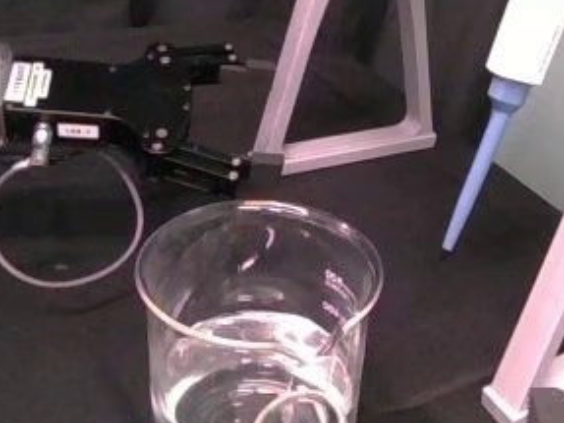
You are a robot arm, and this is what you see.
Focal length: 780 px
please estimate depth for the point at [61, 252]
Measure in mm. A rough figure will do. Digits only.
503
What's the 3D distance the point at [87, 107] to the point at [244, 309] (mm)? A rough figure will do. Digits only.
147
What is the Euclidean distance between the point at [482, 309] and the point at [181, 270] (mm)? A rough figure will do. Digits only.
232
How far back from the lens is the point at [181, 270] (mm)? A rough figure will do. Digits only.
329
